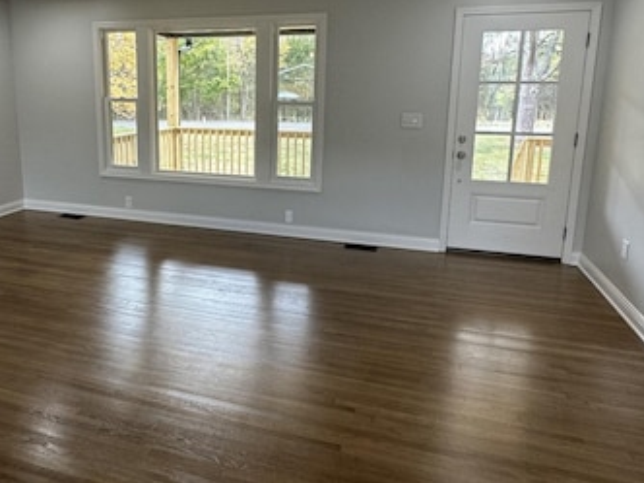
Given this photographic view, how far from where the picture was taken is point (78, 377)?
8.06ft

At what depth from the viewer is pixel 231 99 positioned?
23.0ft

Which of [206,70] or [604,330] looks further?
[206,70]

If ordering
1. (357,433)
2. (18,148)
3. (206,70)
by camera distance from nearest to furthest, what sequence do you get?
(357,433) < (18,148) < (206,70)

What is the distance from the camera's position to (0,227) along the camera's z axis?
4721 mm

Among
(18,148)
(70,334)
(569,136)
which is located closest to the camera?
(70,334)

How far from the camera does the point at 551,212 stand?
4524 mm

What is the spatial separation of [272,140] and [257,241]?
38.3 inches

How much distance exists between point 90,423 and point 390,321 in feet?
6.12

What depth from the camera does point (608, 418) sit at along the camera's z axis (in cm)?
258

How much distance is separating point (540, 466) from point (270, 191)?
3.28 metres

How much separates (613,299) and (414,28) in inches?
98.4

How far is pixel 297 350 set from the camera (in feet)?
9.53

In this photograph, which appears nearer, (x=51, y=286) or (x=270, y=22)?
(x=51, y=286)

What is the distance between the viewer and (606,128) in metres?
4.07

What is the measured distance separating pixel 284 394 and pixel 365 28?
320 cm

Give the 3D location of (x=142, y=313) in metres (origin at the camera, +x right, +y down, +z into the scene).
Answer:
(-1.16, 0.44, 3.15)

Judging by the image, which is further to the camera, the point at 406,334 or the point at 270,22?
the point at 270,22

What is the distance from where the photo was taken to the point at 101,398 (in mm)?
2314

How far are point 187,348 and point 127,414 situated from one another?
0.61 m

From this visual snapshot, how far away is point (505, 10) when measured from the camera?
4075mm

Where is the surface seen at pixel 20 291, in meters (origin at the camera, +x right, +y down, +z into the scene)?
(-2.14, 0.35, 3.33)

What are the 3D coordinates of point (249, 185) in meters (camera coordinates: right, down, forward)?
(-0.75, -0.58, 4.89)
